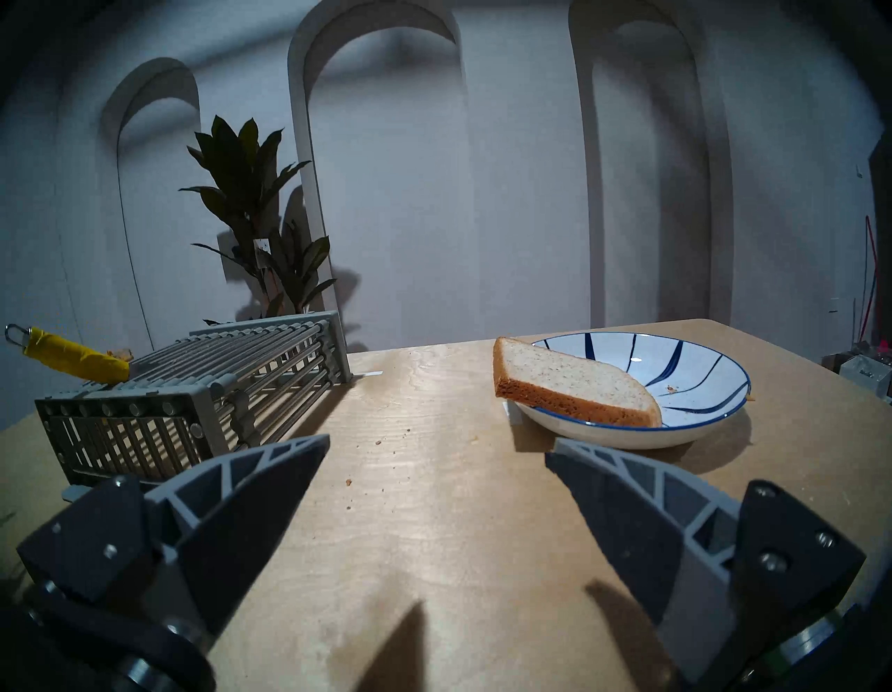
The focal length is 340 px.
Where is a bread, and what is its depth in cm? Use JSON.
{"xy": [580, 376], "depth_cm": 27.6}
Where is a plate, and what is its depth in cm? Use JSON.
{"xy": [698, 385], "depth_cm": 26.8}
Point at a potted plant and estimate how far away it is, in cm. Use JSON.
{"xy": [239, 164], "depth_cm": 120.5}
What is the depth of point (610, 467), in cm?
8.5
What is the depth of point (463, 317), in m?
1.832
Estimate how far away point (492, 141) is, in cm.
141.4
